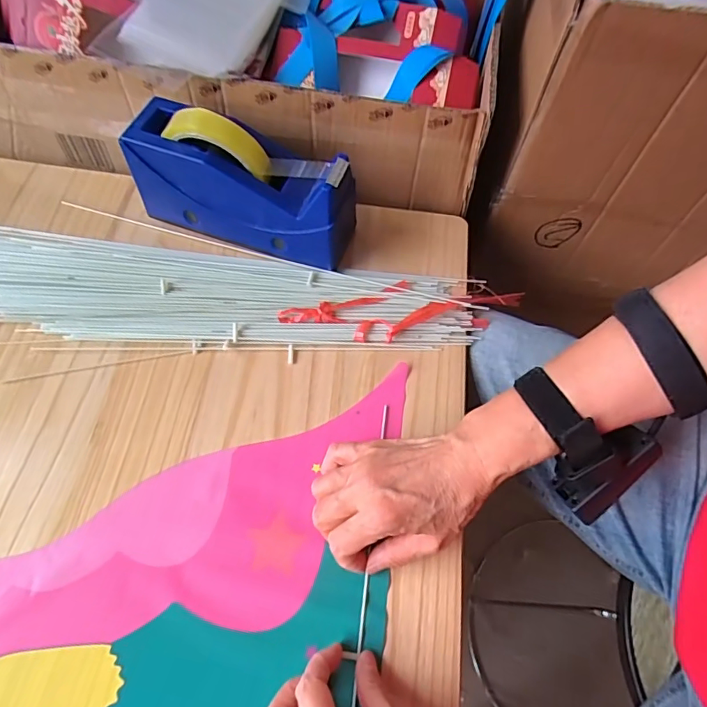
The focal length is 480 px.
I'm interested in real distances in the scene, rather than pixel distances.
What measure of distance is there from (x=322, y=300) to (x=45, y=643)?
0.329 metres

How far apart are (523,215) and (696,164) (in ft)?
0.530

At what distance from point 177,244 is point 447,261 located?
0.290 m

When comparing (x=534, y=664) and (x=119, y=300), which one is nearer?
(x=119, y=300)

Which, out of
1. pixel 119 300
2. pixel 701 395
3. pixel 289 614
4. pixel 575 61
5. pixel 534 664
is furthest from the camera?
pixel 534 664

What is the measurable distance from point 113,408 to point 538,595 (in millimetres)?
736

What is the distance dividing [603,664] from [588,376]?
0.728 m

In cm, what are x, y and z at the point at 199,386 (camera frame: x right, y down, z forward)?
(-13.3, 2.9, 41.9)

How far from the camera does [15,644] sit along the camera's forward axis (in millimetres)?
327

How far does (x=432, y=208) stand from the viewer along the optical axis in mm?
524

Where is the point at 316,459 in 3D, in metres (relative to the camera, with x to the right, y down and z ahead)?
(-0.030, 0.086, 0.393)

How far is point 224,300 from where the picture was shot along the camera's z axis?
0.451 metres

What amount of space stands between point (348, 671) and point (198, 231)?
40.1cm

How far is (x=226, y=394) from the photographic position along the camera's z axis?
0.417 metres

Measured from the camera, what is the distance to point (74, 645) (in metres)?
0.328

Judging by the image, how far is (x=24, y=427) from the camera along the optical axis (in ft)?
1.307

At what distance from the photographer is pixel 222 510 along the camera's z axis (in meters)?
0.370

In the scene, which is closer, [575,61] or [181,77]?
[575,61]

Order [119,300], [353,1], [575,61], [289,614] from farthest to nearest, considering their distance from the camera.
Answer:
1. [353,1]
2. [119,300]
3. [575,61]
4. [289,614]

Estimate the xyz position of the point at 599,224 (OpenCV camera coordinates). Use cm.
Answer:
(27.7, -14.5, 54.5)

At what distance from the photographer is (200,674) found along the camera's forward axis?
1.064ft

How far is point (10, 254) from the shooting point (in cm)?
46.7

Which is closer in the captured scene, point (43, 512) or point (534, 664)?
point (43, 512)
